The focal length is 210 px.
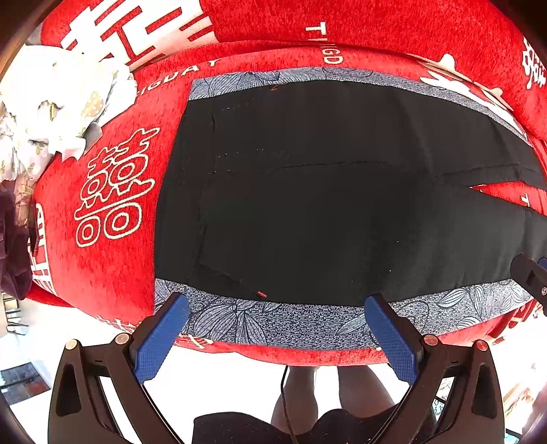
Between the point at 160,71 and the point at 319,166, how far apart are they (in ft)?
1.304

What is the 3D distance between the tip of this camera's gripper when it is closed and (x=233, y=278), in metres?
0.088

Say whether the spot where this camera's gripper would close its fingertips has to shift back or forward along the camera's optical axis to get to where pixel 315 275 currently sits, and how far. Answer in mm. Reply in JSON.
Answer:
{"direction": "forward", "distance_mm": 64}

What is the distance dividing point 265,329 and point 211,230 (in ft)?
0.389

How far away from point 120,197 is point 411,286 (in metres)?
0.385

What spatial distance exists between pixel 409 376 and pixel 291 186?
0.191 m

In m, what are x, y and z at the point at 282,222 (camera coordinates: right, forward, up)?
(0.010, 0.206, 0.006)

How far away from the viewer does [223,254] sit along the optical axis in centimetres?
21.2

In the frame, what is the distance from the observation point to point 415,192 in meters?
0.180

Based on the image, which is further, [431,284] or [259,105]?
[259,105]

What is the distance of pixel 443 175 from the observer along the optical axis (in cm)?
17.5

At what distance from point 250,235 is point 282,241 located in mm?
33

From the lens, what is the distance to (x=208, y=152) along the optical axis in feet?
0.791

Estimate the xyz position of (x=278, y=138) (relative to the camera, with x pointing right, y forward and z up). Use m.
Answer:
(0.007, 0.227, 0.104)

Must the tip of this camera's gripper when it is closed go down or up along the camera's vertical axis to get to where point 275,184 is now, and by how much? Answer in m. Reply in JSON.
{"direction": "up", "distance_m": 0.081}

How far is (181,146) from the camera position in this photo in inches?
9.89

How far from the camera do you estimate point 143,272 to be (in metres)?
0.225

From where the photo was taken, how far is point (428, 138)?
7.66 inches

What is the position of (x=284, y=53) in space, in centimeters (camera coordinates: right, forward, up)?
(2.1, 27.2, 30.7)

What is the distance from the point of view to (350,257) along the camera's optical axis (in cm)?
18.8

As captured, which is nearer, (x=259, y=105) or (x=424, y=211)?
(x=424, y=211)

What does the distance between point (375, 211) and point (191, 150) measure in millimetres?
230

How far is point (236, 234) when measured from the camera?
0.698ft

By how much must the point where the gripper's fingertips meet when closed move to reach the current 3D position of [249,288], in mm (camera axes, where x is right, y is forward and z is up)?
(-23, 74, -25)
